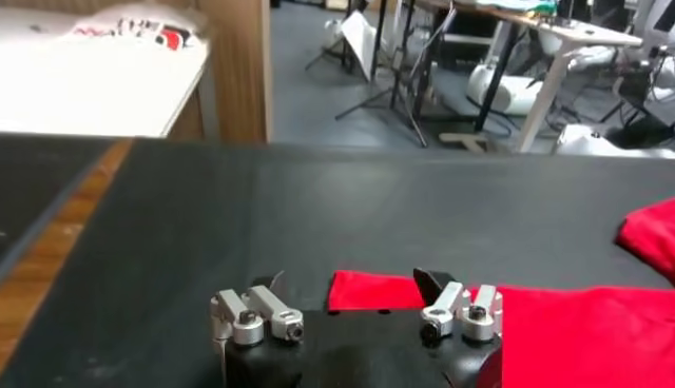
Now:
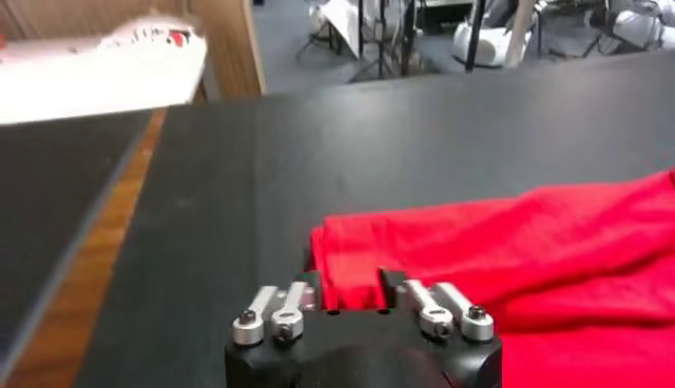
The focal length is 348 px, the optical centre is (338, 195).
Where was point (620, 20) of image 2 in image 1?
[657, 97]
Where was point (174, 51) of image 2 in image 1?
[165, 55]
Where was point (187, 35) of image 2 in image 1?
[185, 35]
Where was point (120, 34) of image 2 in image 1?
[102, 20]
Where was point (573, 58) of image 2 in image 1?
[588, 121]
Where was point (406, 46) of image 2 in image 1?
[424, 80]
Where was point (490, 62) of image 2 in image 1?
[505, 110]
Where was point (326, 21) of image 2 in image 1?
[342, 38]
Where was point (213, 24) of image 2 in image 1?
[222, 27]
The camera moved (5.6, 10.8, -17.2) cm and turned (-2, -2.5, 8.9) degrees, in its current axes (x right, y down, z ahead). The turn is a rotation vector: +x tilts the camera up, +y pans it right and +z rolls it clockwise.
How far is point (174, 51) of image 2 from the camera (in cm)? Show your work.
Same point in image 1: (165, 55)
Lens distortion: small
Without the rotation = (165, 55) rotated by (2, 2.5, -8.9) degrees = (161, 71)
Disparity in y = 71 - 51 = 20 px
Pixels from centre = 71 - 195 = -124 px
Depth = (focal length * move down - pixels from centre * move ahead) / disparity = (348 * 10.8 - (-124) * (-17.2)) / 20 = (3758.4 - 2132.8) / 20 = 1625.6 / 20 = 81.3 cm
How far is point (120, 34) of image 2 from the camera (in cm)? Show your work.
Same point in image 1: (102, 20)
Lens distortion: small
Without the rotation = (102, 20) rotated by (2, 2.5, -8.9) degrees = (95, 47)
Disparity in x = 95 - 120 = -25 px
Pixels from centre = 95 - 338 = -243 px
Depth = (focal length * move right - pixels from centre * move ahead) / disparity = (348 * 5.6 - (-243) * (-17.2)) / (-25) = (1948.8 - 4179.6) / (-25) = -2230.8 / (-25) = 89.2 cm
